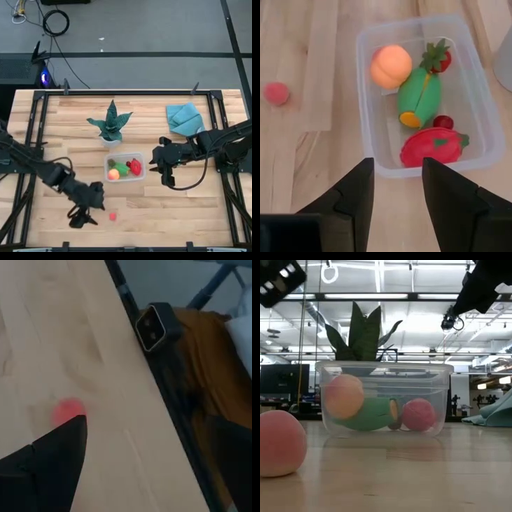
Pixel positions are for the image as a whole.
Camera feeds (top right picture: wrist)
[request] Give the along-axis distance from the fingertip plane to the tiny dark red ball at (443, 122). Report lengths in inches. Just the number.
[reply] 6.1
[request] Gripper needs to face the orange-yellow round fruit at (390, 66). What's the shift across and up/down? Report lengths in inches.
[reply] left by 0.0 / up by 1.2
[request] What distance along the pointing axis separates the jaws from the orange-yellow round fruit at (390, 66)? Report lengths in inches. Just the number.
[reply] 6.4
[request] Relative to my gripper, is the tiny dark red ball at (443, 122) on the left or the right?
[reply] right
